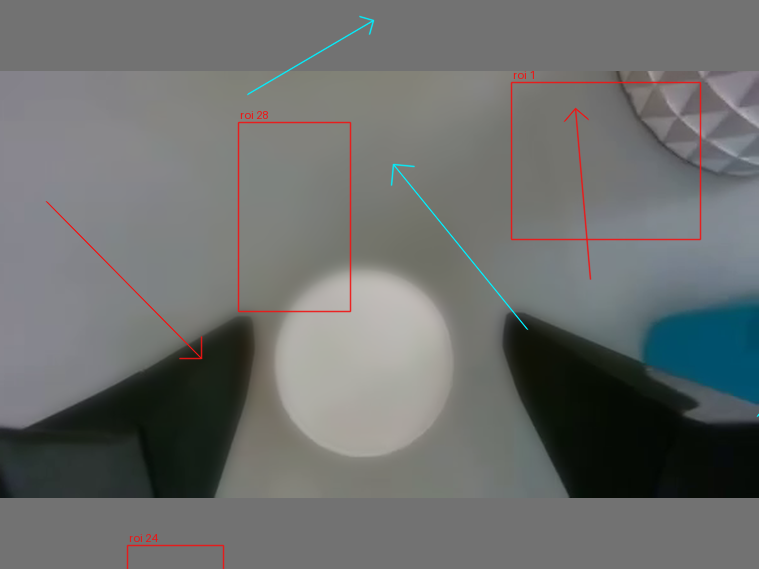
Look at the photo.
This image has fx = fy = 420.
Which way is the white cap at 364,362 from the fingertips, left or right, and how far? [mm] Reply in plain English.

Looks like 7 mm left.

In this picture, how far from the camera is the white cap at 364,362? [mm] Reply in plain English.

Around 98 mm.

